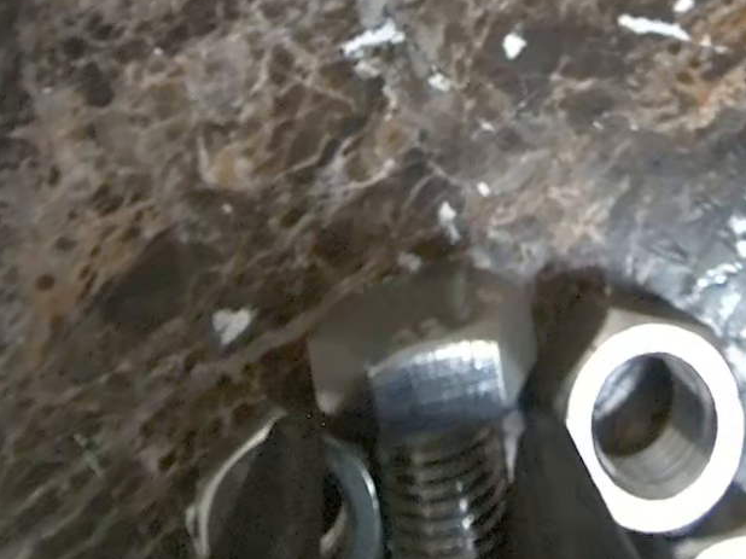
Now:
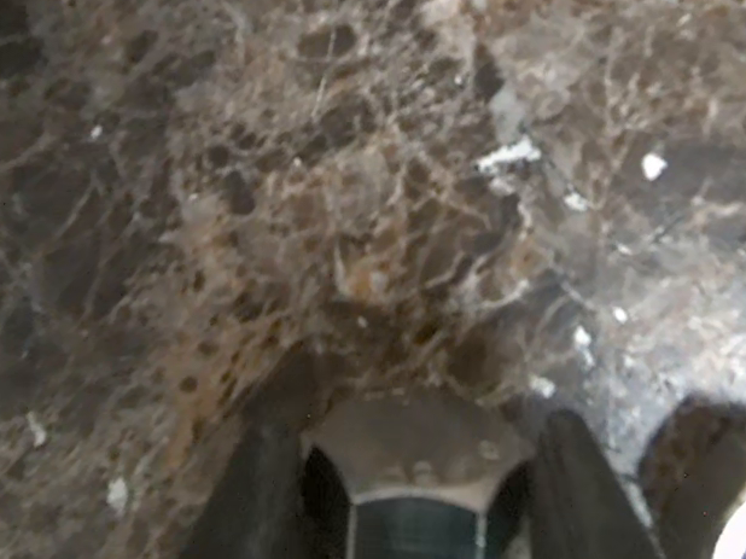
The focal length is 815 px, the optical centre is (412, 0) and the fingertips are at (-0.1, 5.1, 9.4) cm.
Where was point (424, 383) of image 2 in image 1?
[292, 266]
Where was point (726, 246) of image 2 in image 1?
[582, 120]
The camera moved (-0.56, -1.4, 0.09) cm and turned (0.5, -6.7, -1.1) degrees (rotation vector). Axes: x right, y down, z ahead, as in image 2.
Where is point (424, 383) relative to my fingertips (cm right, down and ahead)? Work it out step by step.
Same point in image 1: (292, 266)
Lens distortion: small
Corrected for the turn = (292, 266) rotated by (-0.5, 6.7, 1.1) degrees = (383, 270)
Disparity in y = 270 - 383 = -113 px
Pixels from centre = 270 - 0 = 270 px
Depth = (focal length * move down - pixels from centre * move ahead) / disparity = (815 * (-1.4) - 270 * 0.09) / (-113) = (-1141 - 24.3) / (-113) = -1165.3 / (-113) = 10.3 cm
Right of the camera: about 0.1 cm
Down from the camera: about 4.5 cm
Offset = (right, down, depth) - fingertips = (0.1, 4.5, 10.3) - (-0.1, 5.1, 9.4) = (0.2, -0.6, 0.9) cm
Would closing now pinch that exact spot? maybe
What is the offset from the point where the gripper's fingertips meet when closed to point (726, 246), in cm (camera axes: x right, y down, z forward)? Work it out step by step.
Same point in image 1: (582, 120)
Lens distortion: small
Corrected for the turn = (582, 120) rotated by (-0.5, 6.7, 1.1) degrees = (682, 136)
Disparity in y = 136 - 246 = -110 px
Pixels from centre = 136 - 0 = 136 px
Depth = (focal length * move down - pixels from centre * move ahead) / disparity = (815 * (-1.4) - 136 * 0.09) / (-110) = (-1141 - 12.24) / (-110) = -1153.24 / (-110) = 10.5 cm
Right of the camera: about 4.0 cm
Down from the camera: about 3.0 cm
Offset = (right, down, depth) - fingertips = (4.0, 3.0, 10.5) - (-0.1, 5.1, 9.4) = (4.1, -2.1, 1.1) cm
Would closing now pinch that exact spot? no
